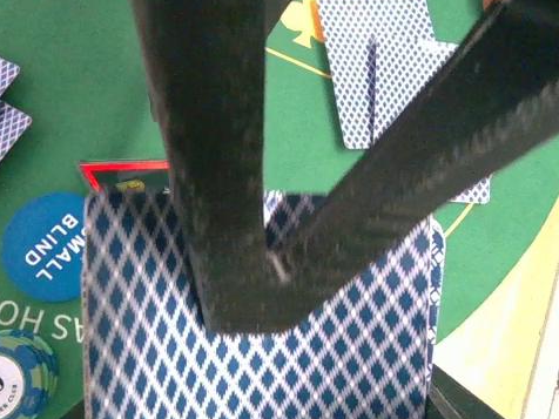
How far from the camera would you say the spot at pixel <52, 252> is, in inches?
about 7.8 inches
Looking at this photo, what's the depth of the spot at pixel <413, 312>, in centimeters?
about 6.9 centimeters
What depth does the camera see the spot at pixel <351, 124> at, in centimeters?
about 22.6 centimeters
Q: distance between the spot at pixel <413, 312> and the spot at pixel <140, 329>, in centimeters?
about 4.0 centimeters
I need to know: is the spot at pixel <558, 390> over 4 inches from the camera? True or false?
true
